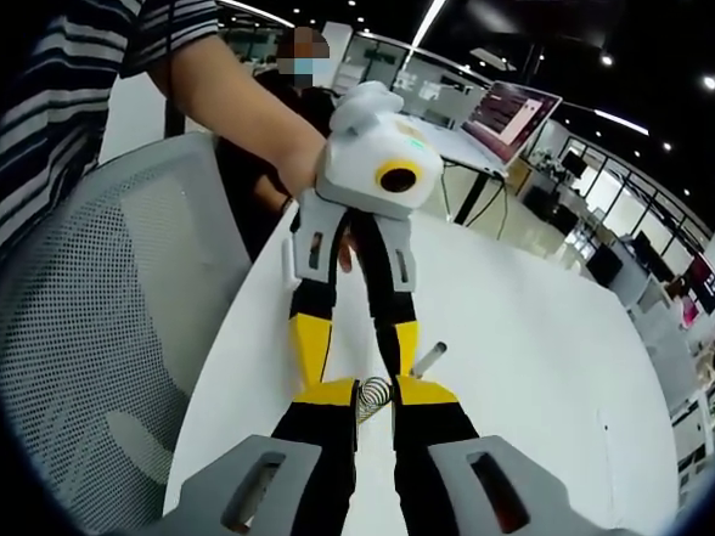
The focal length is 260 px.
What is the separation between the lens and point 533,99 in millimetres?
419

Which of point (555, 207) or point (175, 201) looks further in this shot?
point (555, 207)

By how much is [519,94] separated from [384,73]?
14.971ft

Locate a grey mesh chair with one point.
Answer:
[78,332]

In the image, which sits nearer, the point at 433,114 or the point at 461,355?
the point at 461,355

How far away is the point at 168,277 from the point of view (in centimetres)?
18.9

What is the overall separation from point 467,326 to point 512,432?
15.9cm

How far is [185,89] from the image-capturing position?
170 mm

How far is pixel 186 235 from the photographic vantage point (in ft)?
0.684

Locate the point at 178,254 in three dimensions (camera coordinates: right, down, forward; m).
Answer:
(-0.169, -0.013, 0.200)

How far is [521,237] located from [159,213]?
3.380m

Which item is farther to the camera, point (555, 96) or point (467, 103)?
point (467, 103)

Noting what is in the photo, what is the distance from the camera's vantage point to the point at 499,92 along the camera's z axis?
560 millimetres

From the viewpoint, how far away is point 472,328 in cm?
32.3

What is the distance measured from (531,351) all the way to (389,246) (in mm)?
313

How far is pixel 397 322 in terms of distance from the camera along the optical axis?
0.171 m

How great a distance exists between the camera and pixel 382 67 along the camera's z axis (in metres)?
3.708

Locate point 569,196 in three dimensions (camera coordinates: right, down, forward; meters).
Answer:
(3.824, -1.314, 3.358)
